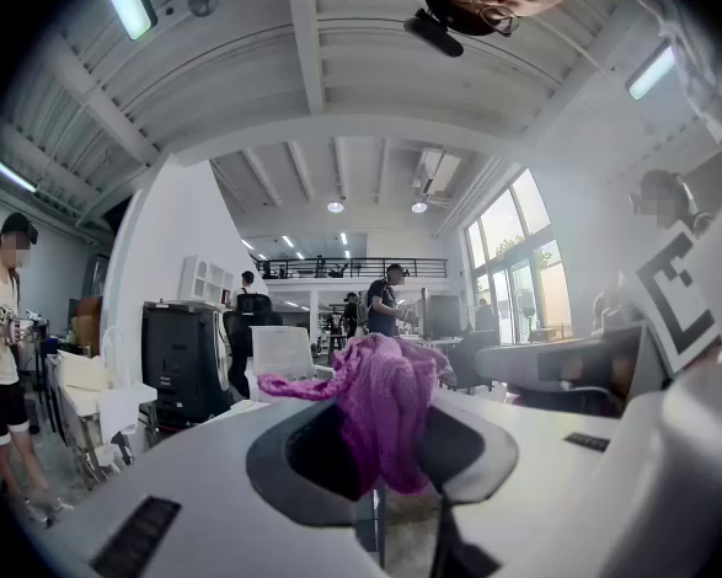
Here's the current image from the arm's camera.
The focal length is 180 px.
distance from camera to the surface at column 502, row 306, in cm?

About 426.0 centimeters

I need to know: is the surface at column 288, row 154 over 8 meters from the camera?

No

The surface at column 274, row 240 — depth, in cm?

About 723.9 centimeters

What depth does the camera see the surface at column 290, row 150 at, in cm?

About 461.3 centimeters

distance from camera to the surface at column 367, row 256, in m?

About 6.978 meters

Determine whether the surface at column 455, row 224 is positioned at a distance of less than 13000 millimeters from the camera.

Yes

